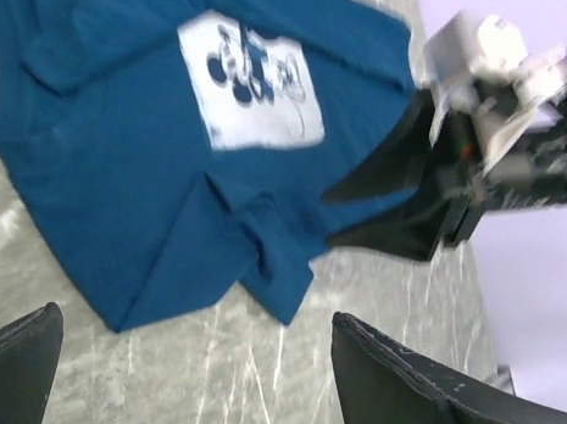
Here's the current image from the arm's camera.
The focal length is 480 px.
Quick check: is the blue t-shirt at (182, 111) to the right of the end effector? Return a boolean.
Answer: False
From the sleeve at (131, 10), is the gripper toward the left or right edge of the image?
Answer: Right
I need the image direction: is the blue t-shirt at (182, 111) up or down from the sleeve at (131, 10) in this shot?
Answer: Down
